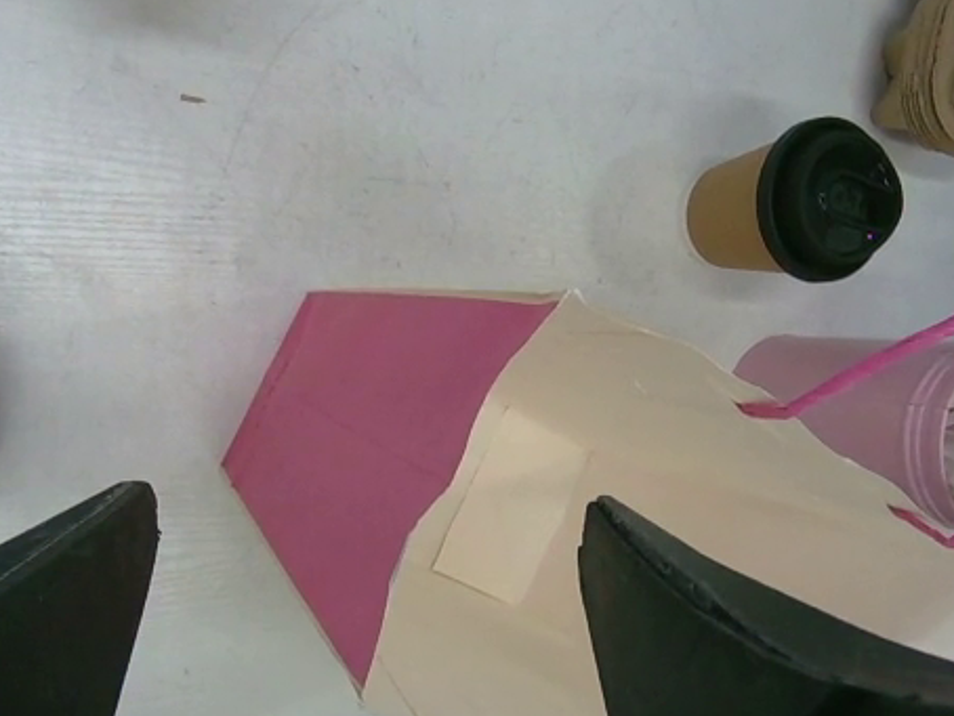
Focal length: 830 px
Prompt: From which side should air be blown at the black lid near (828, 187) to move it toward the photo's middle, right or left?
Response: right

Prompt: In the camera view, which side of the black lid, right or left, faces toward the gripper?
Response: left

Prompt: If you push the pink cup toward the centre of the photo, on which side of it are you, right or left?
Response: right

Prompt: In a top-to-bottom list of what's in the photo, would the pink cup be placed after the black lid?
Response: yes

